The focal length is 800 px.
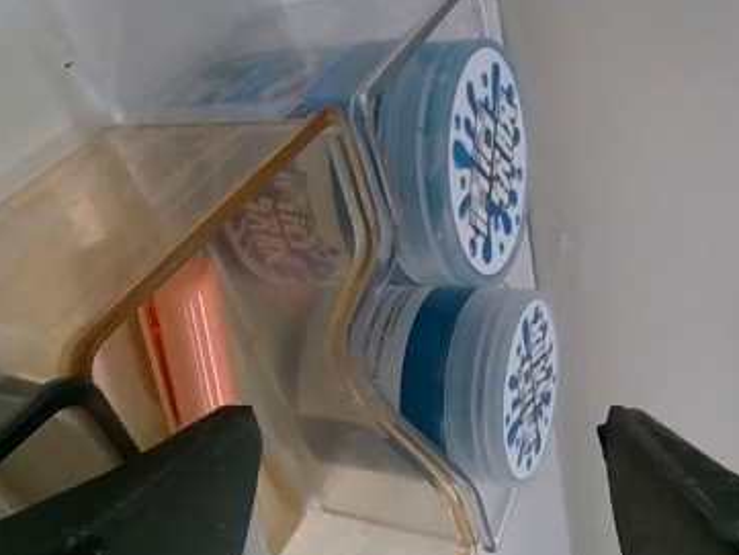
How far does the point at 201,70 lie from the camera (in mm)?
221

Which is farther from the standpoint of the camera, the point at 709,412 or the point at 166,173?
the point at 709,412

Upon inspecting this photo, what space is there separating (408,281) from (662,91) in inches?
9.60

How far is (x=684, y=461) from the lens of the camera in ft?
0.347

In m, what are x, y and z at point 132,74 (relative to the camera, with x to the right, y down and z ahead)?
(-0.057, -0.049, 0.206)

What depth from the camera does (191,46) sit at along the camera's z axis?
0.222 m

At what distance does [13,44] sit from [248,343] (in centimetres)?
9.8

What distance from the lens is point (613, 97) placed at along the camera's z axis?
40.5 centimetres

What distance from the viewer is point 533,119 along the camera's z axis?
0.438 m

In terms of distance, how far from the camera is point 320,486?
275 mm

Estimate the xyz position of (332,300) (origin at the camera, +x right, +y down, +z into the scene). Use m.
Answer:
(-0.009, 0.006, 0.208)

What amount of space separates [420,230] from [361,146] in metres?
0.027

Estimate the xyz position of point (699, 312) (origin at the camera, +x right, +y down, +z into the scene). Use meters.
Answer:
(0.190, 0.020, 0.443)

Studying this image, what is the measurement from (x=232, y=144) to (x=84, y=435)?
0.227 ft

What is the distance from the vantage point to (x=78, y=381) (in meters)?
0.116

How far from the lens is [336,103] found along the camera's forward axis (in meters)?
0.169

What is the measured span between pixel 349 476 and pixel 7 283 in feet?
0.493

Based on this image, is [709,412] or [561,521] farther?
[561,521]

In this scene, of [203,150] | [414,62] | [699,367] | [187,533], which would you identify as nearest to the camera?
[187,533]

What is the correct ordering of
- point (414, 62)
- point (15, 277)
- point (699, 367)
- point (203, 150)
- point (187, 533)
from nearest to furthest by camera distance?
point (187, 533) < point (15, 277) < point (203, 150) < point (414, 62) < point (699, 367)

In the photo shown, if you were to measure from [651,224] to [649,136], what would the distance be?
0.169 feet

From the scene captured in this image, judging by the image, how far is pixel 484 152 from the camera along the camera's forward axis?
205 millimetres

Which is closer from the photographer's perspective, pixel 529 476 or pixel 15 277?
pixel 15 277
